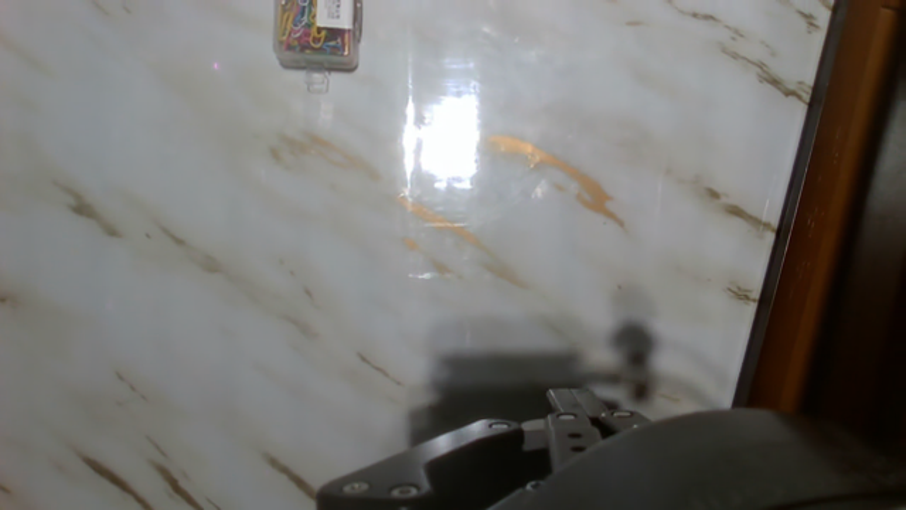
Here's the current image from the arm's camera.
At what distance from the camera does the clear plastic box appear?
Approx. 0.406 metres
